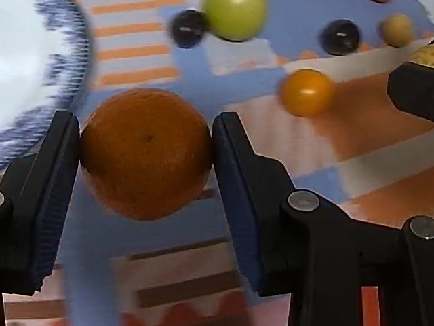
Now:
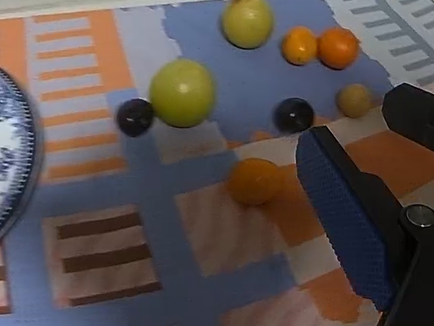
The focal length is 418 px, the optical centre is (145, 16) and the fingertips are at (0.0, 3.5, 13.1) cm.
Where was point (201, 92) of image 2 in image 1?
[254, 4]
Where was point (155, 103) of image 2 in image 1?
[209, 14]
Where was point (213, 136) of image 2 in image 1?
[264, 51]
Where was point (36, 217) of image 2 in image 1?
[87, 121]
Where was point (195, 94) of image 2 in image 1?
[248, 6]
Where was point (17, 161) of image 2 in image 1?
[70, 66]
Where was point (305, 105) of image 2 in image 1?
[353, 27]
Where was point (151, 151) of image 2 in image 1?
[203, 62]
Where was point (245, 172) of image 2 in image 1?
[297, 84]
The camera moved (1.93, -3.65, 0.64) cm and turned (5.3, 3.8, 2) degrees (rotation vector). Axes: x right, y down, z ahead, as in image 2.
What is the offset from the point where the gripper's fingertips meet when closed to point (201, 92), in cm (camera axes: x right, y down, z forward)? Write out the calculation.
In image 1: (254, 4)
Lens distortion: small
Corrected for the turn = (254, 4) rotated by (-5.3, -3.8, -2) degrees = (225, 39)
Parallax in y = 39 - 92 = -53 px
Pixels from centre = 39 - 16 = 23 px
Depth = (focal length · move down - pixels from centre · move ahead) / parallax = (418 · (-3.65) - 23 · 0.64) / (-53) = (-1525.7 - 14.72) / (-53) = -1540.42 / (-53) = 29.1 cm
Right of the camera = (x - centre x) · depth / focal length = (201 - 145) · 29.1 / 418 = 3.9 cm
Down from the camera = (y - centre y) · depth / focal length = (92 - 16) · 29.1 / 418 = 5.3 cm
Offset = (right, down, depth) - fingertips = (3.9, 5.3, 29.1) - (0.0, 3.5, 13.1) = (3.9, 1.8, 16.0) cm
Between the fingers? no
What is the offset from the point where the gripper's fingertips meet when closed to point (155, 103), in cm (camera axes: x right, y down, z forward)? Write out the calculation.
In image 1: (209, 14)
Lens distortion: small
Corrected for the turn = (209, 14) rotated by (-5.3, -3.8, -2) degrees = (182, 51)
Parallax in y = 51 - 103 = -52 px
Pixels from centre = 51 - 16 = 35 px
Depth = (focal length · move down - pixels from centre · move ahead) / parallax = (418 · (-3.65) - 35 · 0.64) / (-52) = (-1525.7 - 22.4) / (-52) = -1548.1 / (-52) = 29.8 cm
Right of the camera = (x - centre x) · depth / focal length = (155 - 145) · 29.8 / 418 = 0.7 cm
Down from the camera = (y - centre y) · depth / focal length = (103 - 16) · 29.8 / 418 = 6.2 cm
Offset = (right, down, depth) - fingertips = (0.7, 6.2, 29.8) - (0.0, 3.5, 13.1) = (0.7, 2.7, 16.7) cm
Between the fingers? no
